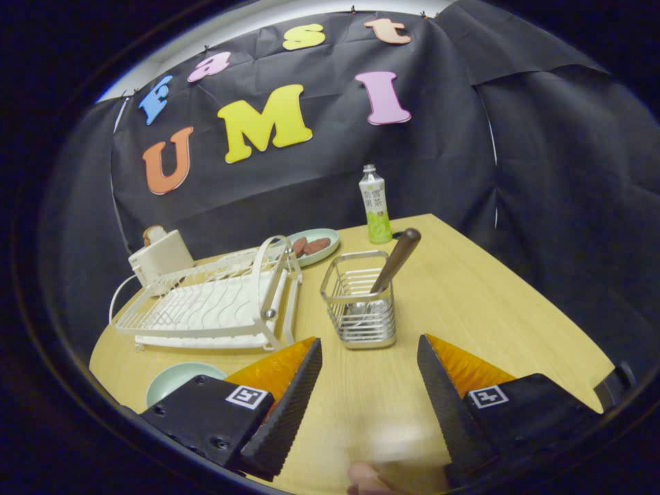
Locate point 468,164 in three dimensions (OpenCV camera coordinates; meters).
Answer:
(0.509, -0.376, 0.669)

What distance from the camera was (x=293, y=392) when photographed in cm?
7.9

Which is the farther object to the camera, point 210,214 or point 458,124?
point 210,214

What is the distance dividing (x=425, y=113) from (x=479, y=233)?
0.609m

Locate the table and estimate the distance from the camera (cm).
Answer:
[476, 309], 24.4 cm

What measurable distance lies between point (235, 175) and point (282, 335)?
71.3 centimetres

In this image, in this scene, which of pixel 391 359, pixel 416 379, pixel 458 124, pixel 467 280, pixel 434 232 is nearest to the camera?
pixel 416 379

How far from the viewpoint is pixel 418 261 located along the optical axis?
1.342 feet

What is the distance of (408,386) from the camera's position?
0.558ft

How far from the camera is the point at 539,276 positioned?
51.9 cm

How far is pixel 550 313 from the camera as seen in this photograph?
6.73 inches

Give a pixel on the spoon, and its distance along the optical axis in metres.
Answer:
[396,261], 0.153 metres

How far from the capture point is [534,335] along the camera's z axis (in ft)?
0.515

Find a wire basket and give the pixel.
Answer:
(361, 303)

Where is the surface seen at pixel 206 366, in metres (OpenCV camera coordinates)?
(-0.182, 0.179, 0.223)

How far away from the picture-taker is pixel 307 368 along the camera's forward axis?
0.107 meters

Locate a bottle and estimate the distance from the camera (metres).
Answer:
(375, 204), 0.491 metres

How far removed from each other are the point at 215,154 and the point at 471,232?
1.113 m

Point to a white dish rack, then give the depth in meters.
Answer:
[214,306], 0.410 meters

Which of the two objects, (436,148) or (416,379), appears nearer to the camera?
(416,379)

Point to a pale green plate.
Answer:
(177, 380)

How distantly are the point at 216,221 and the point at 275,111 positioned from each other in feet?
1.776

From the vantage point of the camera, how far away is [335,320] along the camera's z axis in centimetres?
23.3
